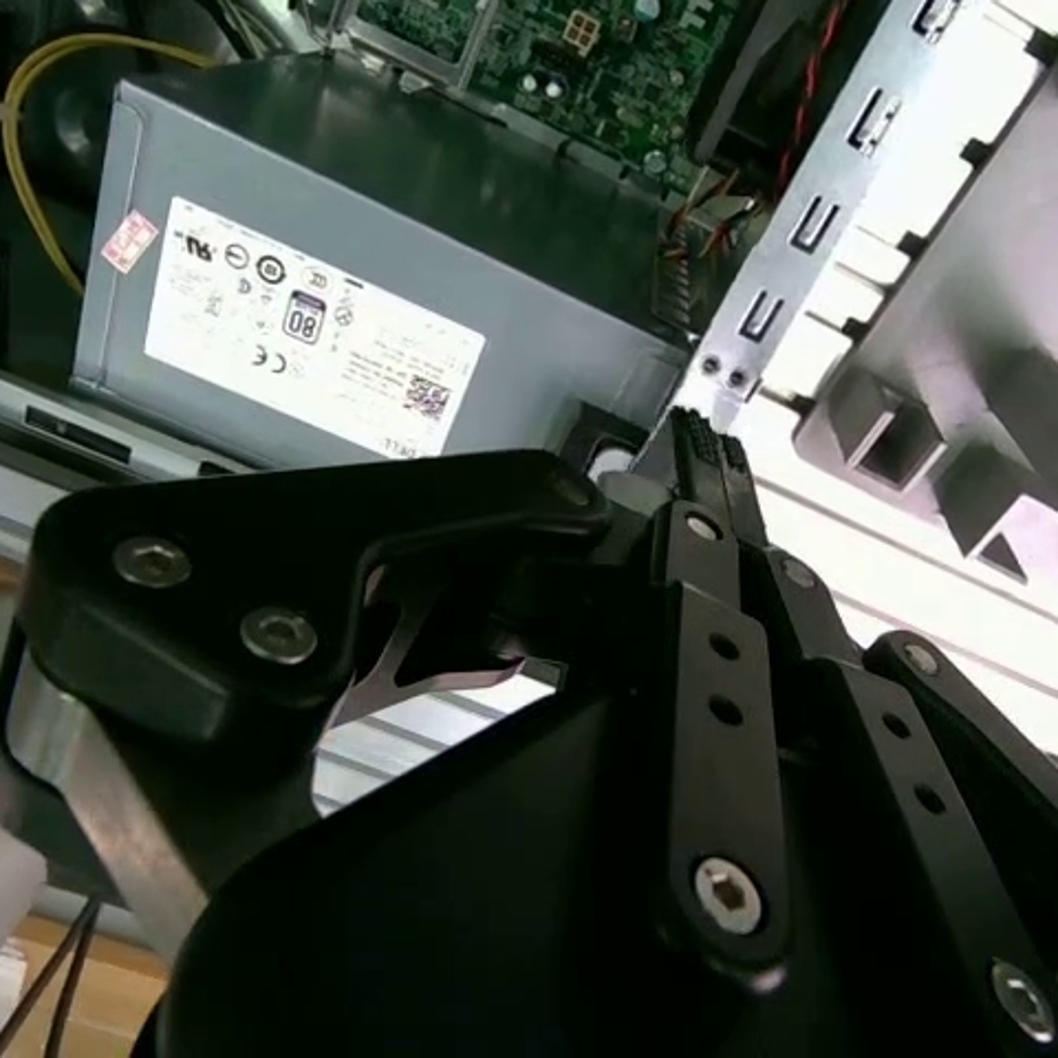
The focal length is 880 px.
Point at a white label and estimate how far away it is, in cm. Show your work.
Position in the image: (256, 318)
Endpoints: (160, 275), (459, 404)
Apparent span = sqrt((459 - 160)^2 + (404 - 275)^2) = 326 px
True span ≈ 7.7 cm
Depth = focal length * true span / apparent span = 880 * 7.7 / 326 = 20.8 cm
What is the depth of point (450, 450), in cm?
22.9
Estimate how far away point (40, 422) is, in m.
0.22
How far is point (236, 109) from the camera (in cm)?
20.5
